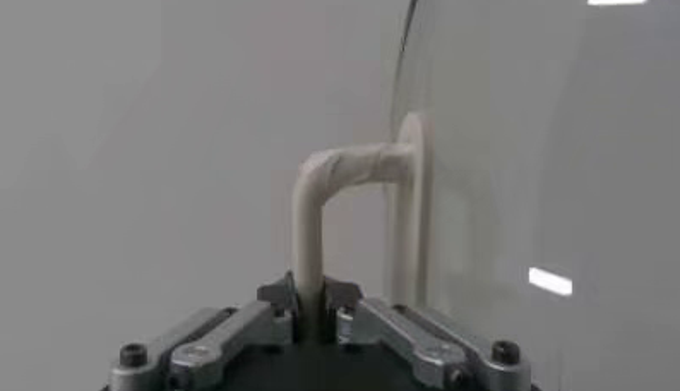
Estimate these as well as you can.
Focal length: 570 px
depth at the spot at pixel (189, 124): 54.1 centimetres.
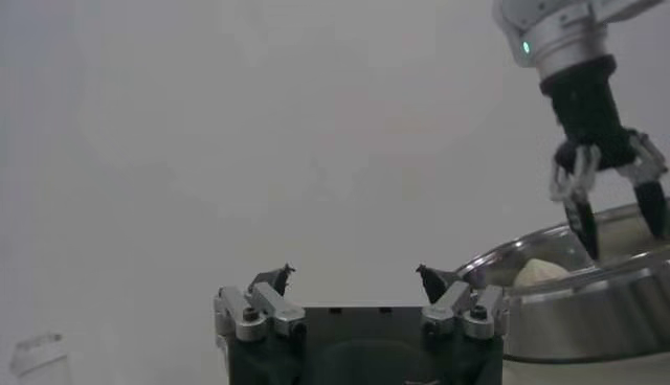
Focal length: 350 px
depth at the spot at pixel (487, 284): 50.8 centimetres.
